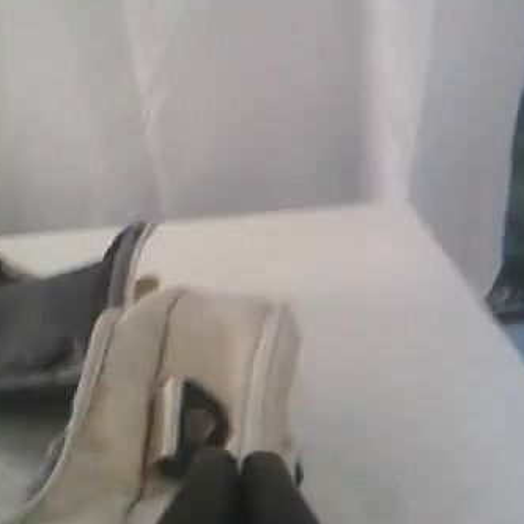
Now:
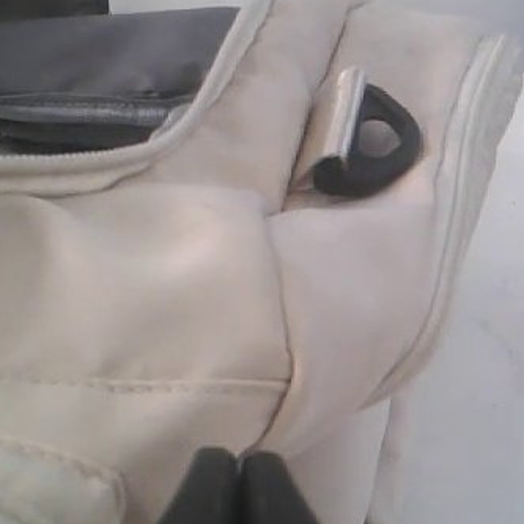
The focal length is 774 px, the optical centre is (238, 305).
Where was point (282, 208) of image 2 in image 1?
[139, 493]
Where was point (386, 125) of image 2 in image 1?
[203, 410]
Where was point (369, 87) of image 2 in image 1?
[188, 383]
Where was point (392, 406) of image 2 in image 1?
out of view
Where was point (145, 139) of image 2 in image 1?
[37, 395]
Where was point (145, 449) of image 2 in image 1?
out of view
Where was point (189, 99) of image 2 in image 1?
[66, 367]
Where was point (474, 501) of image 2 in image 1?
out of view
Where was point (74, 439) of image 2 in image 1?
out of view
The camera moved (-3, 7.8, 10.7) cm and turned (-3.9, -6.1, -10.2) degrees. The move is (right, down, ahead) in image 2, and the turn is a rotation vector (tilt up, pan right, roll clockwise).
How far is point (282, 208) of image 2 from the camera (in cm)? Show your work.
In image 1: (139, 493)
Lens distortion: small
Corrected for the turn = (139, 493) rotated by (3.9, 6.1, 10.2) degrees = (196, 424)
Shift in y = 424 - 208 = 216 px
Pixels from centre = 424 - 305 = 119 px
Depth = (focal length * move down - pixels from centre * move ahead) / shift = (774 * 7.8 - 119 * 10.7) / 216 = (6037.2 - 1273.3) / 216 = 4763.9 / 216 = 22.1 cm
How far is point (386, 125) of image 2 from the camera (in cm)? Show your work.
In image 1: (203, 410)
Lens distortion: small
Corrected for the turn = (203, 410) rotated by (3.9, 6.1, 10.2) degrees = (272, 356)
Shift in y = 356 - 125 = 231 px
Pixels from centre = 356 - 305 = 51 px
Depth = (focal length * move down - pixels from centre * move ahead) / shift = (774 * 7.8 - 51 * 10.7) / 231 = (6037.2 - 545.7) / 231 = 5491.5 / 231 = 23.8 cm
